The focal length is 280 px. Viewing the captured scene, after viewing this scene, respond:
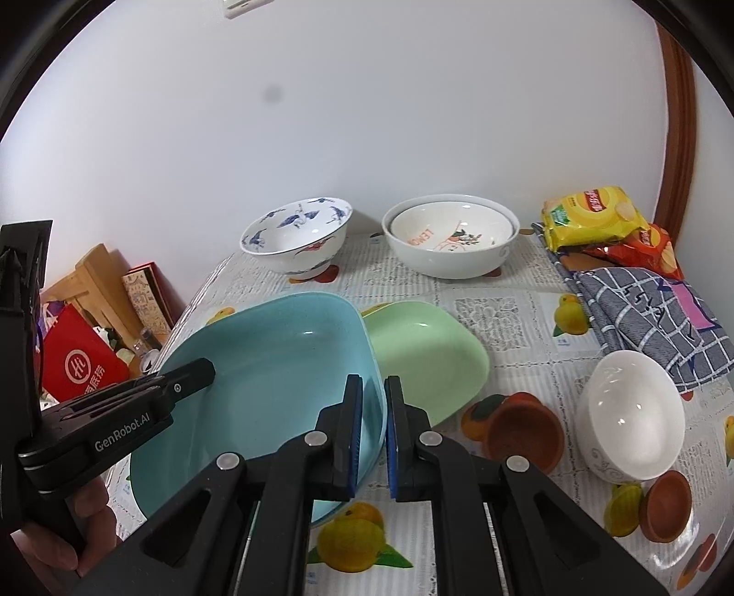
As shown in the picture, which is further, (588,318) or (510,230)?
(510,230)

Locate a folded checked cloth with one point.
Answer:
[652,312]

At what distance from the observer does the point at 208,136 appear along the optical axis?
0.400 meters

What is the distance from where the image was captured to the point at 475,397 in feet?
0.822

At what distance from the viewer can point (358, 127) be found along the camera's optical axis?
0.392m

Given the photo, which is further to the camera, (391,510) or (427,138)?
(427,138)

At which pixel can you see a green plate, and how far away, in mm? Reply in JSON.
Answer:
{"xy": [427, 358], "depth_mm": 292}

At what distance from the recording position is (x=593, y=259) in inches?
14.13

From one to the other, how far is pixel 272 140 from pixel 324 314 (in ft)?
1.353

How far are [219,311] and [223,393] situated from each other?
288 millimetres

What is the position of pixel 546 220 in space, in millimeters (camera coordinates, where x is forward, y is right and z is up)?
(387, 287, 153)

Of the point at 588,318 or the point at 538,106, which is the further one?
the point at 538,106

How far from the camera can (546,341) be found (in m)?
0.280

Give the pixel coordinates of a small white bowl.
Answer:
(631, 413)

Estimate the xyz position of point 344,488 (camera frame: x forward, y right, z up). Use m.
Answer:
(0.064, -0.007, -0.046)

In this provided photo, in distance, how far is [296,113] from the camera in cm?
37.9

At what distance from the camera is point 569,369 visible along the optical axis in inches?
9.71

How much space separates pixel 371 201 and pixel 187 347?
0.404 m

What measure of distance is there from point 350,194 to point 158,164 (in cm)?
45.5

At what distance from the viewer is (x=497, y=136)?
371mm
